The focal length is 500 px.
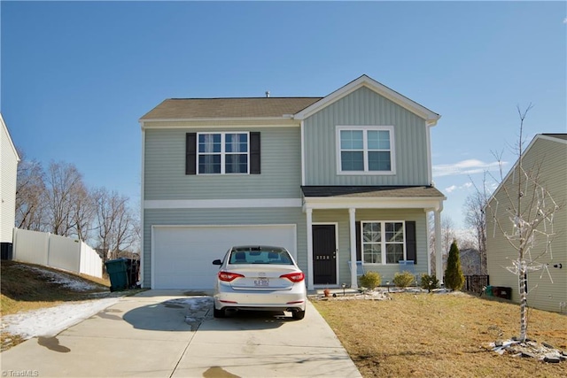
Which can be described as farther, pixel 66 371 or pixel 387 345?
pixel 387 345

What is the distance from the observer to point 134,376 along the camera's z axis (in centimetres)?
606

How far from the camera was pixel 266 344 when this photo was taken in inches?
306

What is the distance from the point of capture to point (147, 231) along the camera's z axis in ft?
53.6

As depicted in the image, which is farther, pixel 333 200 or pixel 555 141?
pixel 555 141

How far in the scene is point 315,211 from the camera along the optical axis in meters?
16.7

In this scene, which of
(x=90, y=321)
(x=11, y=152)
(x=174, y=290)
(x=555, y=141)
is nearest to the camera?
(x=90, y=321)

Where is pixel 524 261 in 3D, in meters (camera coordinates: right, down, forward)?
(3.92, 1.18, 8.08)

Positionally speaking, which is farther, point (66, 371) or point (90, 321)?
point (90, 321)

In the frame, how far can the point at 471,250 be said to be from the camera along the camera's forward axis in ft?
170

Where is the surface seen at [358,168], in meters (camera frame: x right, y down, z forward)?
(2.50, -0.68, 16.53)

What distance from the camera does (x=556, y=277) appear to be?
64.3 ft

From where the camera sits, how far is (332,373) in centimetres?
636

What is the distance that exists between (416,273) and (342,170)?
13.8 feet

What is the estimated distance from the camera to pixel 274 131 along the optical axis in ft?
55.1

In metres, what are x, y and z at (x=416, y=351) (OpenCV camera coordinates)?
(1.95, 2.39, 7.27)

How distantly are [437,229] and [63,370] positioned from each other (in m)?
12.4

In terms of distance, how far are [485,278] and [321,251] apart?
14865mm

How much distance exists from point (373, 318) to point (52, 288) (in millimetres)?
10635

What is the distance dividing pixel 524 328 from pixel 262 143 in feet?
35.3

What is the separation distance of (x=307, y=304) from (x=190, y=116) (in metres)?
7.97

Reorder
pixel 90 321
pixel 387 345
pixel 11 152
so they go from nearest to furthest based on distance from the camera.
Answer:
pixel 387 345 < pixel 90 321 < pixel 11 152

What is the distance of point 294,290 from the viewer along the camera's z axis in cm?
913
